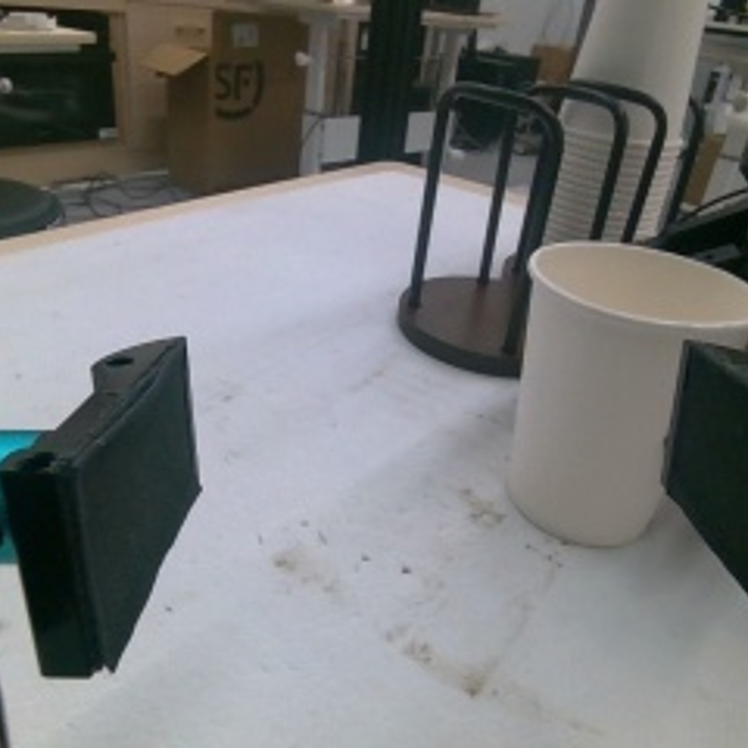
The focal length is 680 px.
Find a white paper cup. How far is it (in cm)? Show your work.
Pixel: (578, 487)
Endpoints: (520, 508), (669, 256)
Size in the image = sqrt((669 - 520)^2 + (508 - 256)^2) = 293 px
Physical size: about 10.9 cm
Distance from the camera = focal length * physical size / size in the image = 680 * 10.9 / 293 = 25.3 cm
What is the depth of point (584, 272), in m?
0.253
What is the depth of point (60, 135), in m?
2.605
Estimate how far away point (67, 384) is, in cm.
29.5
